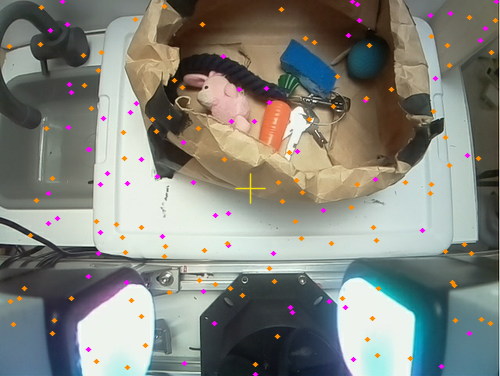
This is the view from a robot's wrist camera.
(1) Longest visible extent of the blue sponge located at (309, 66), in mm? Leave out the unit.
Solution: 68
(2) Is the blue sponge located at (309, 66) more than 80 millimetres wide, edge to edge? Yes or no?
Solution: no
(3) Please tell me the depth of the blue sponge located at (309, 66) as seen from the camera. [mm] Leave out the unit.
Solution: 279
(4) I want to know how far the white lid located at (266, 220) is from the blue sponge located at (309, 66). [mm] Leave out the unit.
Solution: 176
